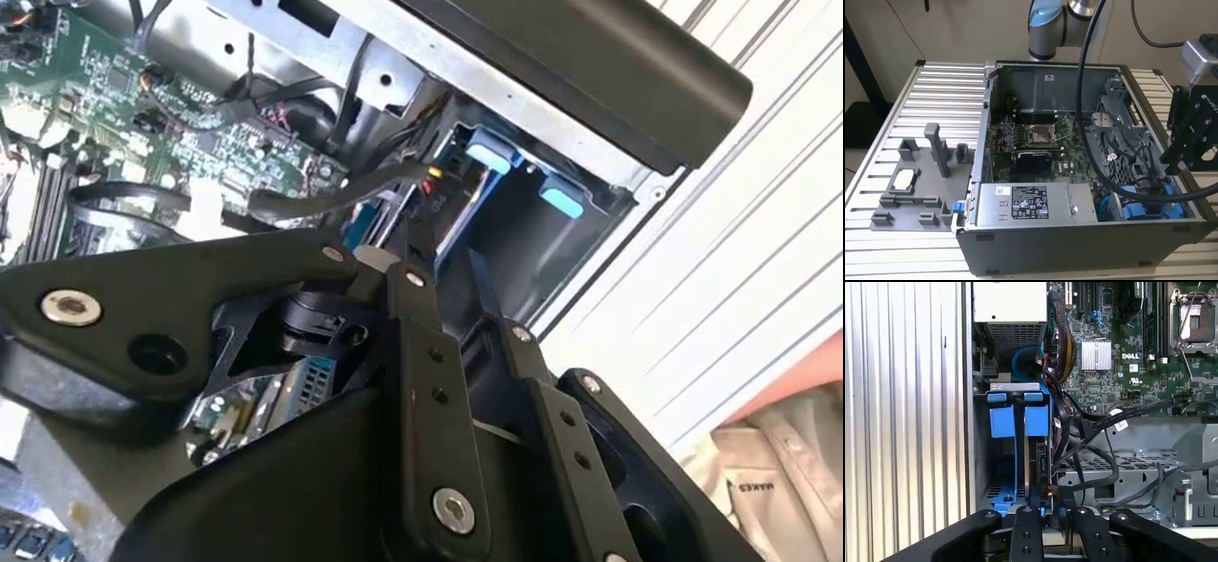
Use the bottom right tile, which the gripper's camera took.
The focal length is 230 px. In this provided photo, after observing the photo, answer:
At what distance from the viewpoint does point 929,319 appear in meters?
0.348

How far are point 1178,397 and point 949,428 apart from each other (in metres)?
0.352

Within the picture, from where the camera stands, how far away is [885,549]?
35.1 centimetres

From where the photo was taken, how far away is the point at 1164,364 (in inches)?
13.58

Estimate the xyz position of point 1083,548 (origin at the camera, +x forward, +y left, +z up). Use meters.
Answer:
(0.086, -0.019, -0.046)

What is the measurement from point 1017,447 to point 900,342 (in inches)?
10.19

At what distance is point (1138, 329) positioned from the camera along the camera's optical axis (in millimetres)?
342

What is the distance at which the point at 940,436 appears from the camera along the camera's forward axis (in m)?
0.352

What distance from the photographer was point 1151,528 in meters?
0.098

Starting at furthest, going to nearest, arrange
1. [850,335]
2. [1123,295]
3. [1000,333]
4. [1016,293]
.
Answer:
1. [850,335]
2. [1123,295]
3. [1000,333]
4. [1016,293]

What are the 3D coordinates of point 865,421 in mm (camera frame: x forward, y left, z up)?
(346, 253, 4)

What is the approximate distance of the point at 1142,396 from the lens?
347 mm

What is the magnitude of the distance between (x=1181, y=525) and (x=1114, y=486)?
7.3cm

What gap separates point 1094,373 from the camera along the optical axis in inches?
13.45

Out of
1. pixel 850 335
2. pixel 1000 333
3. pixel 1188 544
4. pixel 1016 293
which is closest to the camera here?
pixel 1188 544

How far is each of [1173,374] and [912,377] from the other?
396 mm

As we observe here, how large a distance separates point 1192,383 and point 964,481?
0.383m

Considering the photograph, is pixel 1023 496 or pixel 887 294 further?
pixel 887 294

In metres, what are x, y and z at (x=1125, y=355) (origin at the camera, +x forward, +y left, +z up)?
(0.342, -0.140, 0.103)

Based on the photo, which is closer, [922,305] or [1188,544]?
[1188,544]

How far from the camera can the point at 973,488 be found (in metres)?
0.196

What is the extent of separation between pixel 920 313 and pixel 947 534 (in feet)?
1.174

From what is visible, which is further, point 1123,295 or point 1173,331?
point 1173,331
